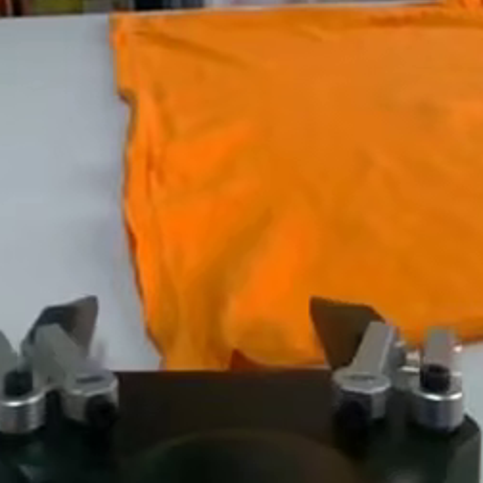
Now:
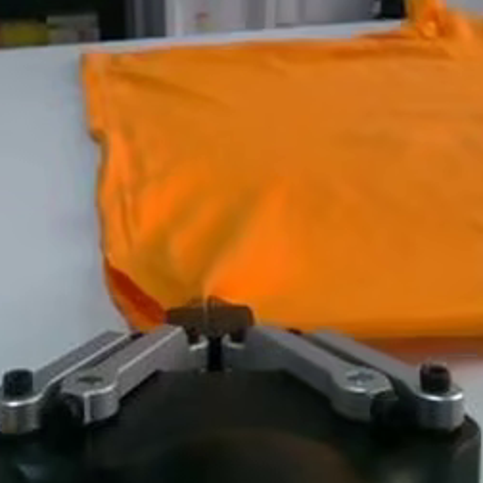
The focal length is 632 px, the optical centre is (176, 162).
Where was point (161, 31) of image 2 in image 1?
[198, 3]
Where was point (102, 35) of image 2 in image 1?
[138, 5]
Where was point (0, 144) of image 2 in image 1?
[32, 116]
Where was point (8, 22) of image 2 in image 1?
out of view
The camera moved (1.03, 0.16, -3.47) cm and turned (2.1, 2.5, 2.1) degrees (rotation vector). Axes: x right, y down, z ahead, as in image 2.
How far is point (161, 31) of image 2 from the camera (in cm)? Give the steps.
In image 1: (198, 3)
Lens distortion: small
Corrected for the turn = (198, 3) rotated by (-2.1, -2.5, -2.1) degrees = (165, 27)
Parallax in x = 165 − 161 = 4 px, too small to triangulate
Estimated depth ≈ 165.8 cm
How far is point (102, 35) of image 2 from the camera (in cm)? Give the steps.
In image 1: (138, 5)
Lens distortion: small
Corrected for the turn = (138, 5) rotated by (-2.1, -2.5, -2.1) degrees = (105, 31)
Parallax in y = 31 − 35 = -4 px, too small to triangulate
Estimated depth ≈ 190.5 cm
